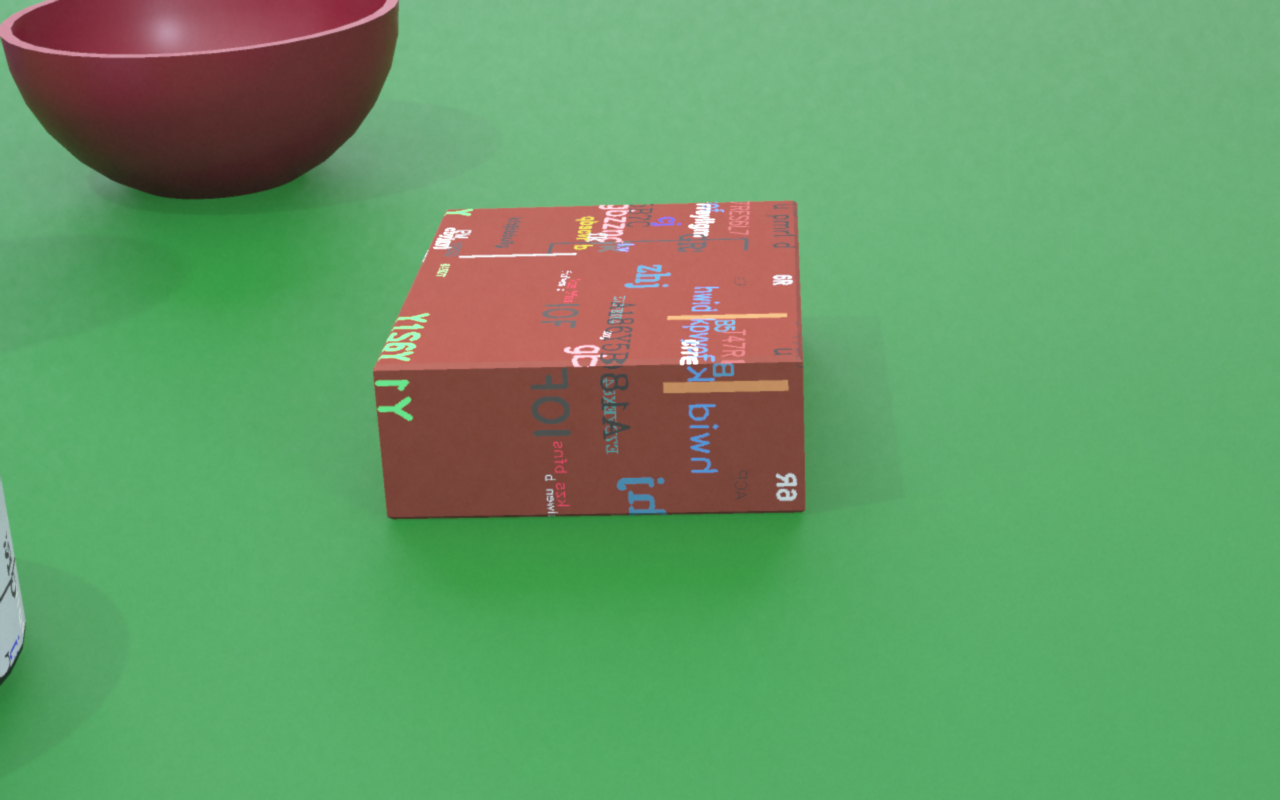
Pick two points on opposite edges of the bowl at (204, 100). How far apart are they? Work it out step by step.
Real span: about 8.6 cm
Edges: (24, 100), (376, 100)
Span in the image = 376 - 24 = 352 px
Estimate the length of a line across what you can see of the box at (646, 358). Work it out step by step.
Real span: about 7.0 cm
Edges: (376, 364), (802, 356)
Span in the image = sqrt((802 - 376)^2 + (364 - 356)^2) = 426 px
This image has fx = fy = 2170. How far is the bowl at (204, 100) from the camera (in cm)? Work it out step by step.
Distance = focal length * real span / span in the image = 2170 * 8.6 / 352 = 53.0 cm
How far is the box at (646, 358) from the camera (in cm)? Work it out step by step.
Distance = focal length * real span / span in the image = 2170 * 7.0 / 426 = 35.7 cm
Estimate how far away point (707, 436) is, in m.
0.36
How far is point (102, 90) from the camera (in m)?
0.52
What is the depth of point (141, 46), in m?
0.60
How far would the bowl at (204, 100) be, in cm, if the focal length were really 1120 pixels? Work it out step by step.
Distance = focal length * real span / span in the image = 1120 * 8.6 / 352 = 27.4 cm
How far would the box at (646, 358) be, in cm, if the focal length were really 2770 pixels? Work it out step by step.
Distance = focal length * real span / span in the image = 2770 * 7.0 / 426 = 45.5 cm
